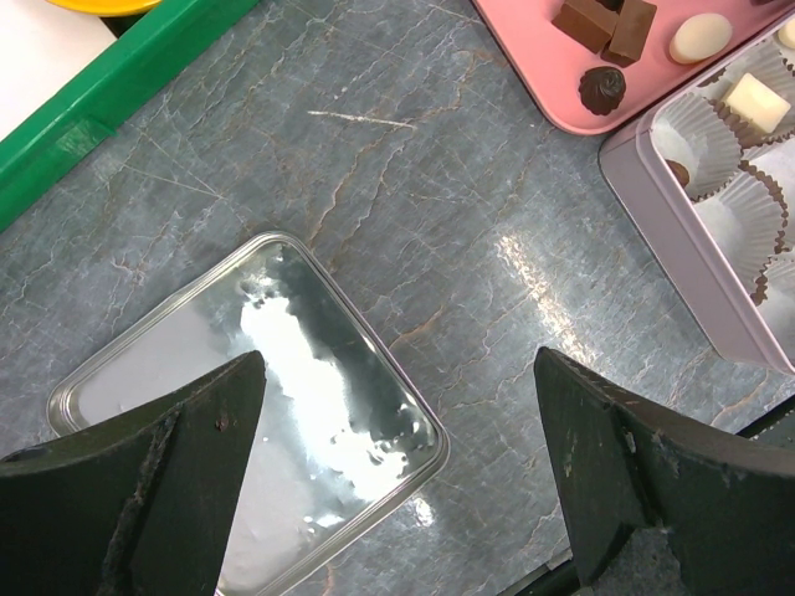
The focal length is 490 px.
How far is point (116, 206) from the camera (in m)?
0.295
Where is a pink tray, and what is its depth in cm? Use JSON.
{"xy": [550, 61], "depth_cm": 30.9}
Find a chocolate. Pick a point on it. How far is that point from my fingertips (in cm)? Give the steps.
Where the fingertips would meet: at (399, 360), depth ≈ 14.9 cm
Chocolate: at (603, 86), depth ≈ 29.9 cm
Forward = object depth - fingertip depth = 29.9 - 14.9 = 15.0 cm
Right of the fingertips ≈ 12.5 cm
Down from the fingertips ≈ -15.1 cm
Total distance = √(forward² + right² + down²) = √(15.0² + 12.5² + (-15.1)²) = 24.7 cm
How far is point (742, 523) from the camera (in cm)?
5.8
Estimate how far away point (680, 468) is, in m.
0.071
